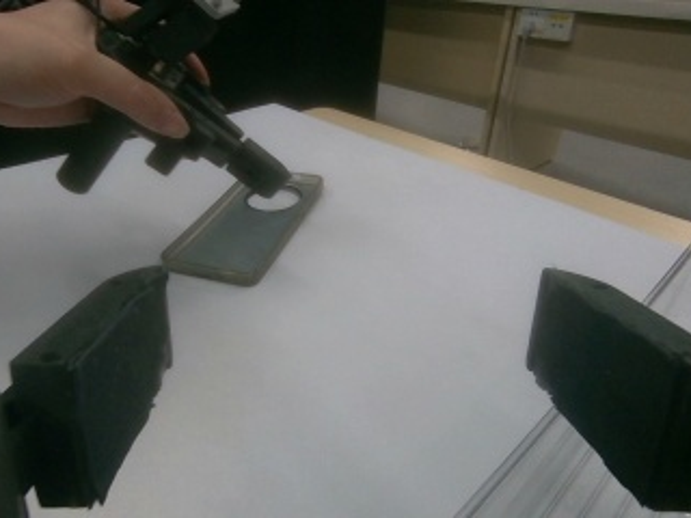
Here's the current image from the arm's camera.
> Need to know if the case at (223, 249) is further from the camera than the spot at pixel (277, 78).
No
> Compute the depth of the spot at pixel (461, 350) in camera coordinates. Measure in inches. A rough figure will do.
The depth is 11 inches.
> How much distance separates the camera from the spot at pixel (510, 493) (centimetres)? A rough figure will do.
The camera is 21 centimetres from the spot at pixel (510, 493).
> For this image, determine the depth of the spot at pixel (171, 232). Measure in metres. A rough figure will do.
Maybe 0.38 metres.
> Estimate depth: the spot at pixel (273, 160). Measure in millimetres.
Looks like 317 millimetres.
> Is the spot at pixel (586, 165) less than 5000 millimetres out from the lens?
Yes
